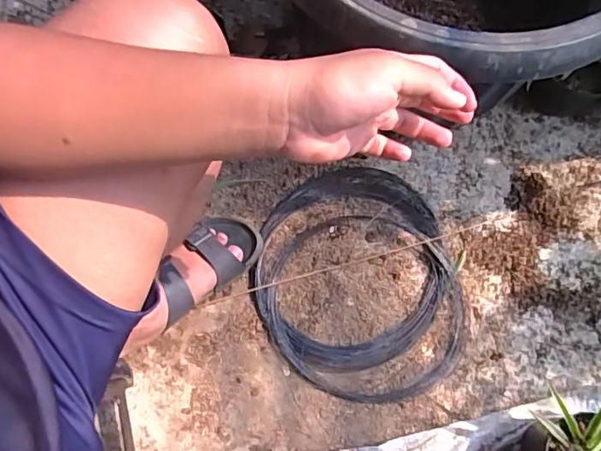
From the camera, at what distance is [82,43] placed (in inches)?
13.21

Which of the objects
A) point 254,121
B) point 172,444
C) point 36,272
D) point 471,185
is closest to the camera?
point 254,121

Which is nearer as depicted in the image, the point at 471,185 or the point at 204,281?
the point at 204,281

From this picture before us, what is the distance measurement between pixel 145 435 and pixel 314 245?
14.48 inches

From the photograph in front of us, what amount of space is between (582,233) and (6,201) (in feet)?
2.67

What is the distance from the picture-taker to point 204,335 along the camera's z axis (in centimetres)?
77.3

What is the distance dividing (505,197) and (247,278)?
1.451 ft

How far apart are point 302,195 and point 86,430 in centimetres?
49.0

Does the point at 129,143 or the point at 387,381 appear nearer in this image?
the point at 129,143

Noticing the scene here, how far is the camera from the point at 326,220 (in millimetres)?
819

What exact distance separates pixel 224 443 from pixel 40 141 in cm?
54.4

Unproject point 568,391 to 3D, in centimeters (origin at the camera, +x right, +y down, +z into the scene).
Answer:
(39.7, 24.6, 75.9)

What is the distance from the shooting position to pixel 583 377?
76.6 cm

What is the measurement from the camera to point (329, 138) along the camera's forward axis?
340mm

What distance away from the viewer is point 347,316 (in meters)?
0.79

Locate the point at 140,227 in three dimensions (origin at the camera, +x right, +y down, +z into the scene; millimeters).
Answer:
(-134, 2, 427)

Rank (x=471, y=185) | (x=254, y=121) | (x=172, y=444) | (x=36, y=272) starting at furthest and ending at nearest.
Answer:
(x=471, y=185)
(x=172, y=444)
(x=36, y=272)
(x=254, y=121)

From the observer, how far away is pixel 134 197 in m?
0.41

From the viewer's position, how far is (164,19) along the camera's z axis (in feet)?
1.35

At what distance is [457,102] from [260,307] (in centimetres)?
51.8

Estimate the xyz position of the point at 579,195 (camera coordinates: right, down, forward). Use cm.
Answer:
(46.5, -5.1, 85.7)

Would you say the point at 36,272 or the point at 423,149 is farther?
the point at 423,149

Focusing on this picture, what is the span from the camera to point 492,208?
841 millimetres
